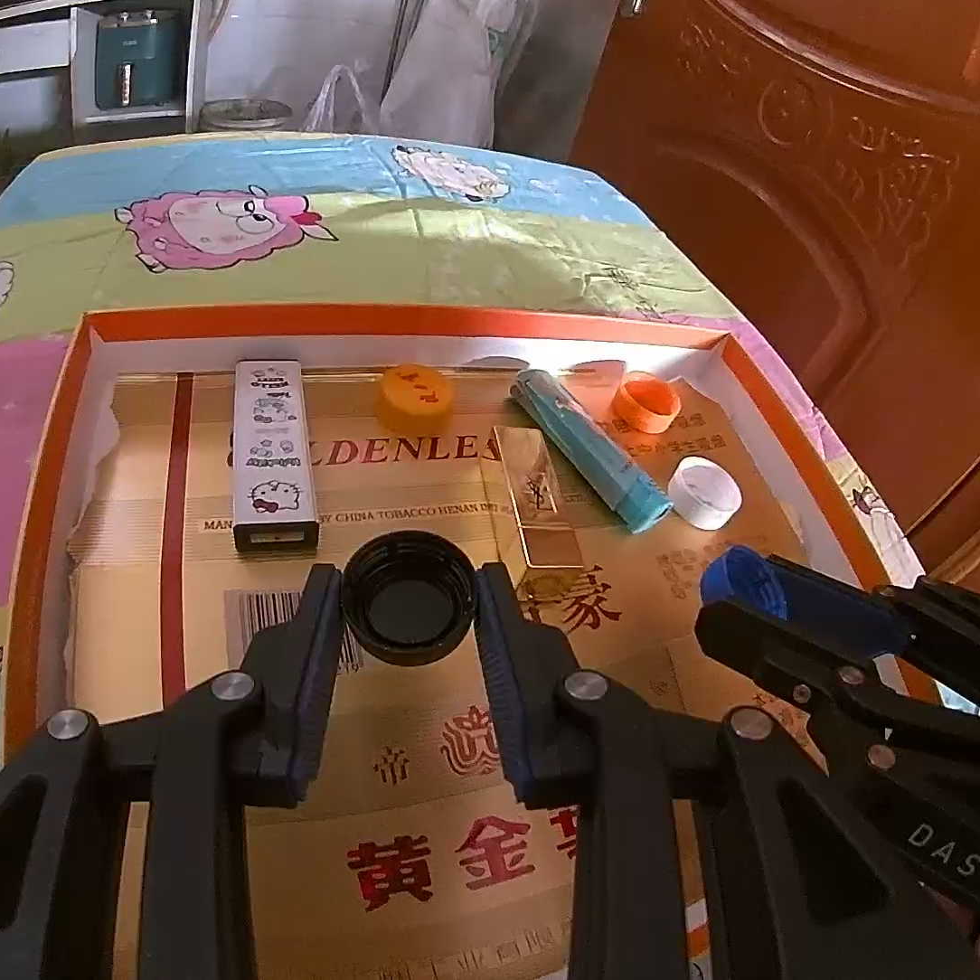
Q: Suppose someone at the camera is told the yellow-orange cap at (415,397) is rightward of the white cap at (707,492). Were they told the truth? Return JSON.
A: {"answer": "no"}
Q: Would the blue cap at (748,580) get closer to the centre if the camera's view shifted left? Return JSON.
A: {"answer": "no"}
Q: Switching this landscape shot to portrait by rotating it 90 degrees to the left, is the yellow-orange cap at (415,397) below or above the white cap at (707,492)? Return JSON.
A: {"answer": "below"}
Q: Putting the black bottle cap at (409,607) into the spot the orange cap at (648,401) currently occupies means moving it which way in the image, right or left? Return JSON.
A: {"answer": "right"}
Q: To bring the camera into contact with one of the black bottle cap at (409,607) or the yellow-orange cap at (415,397), which needs more travel? Return JSON.
A: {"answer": "the yellow-orange cap"}
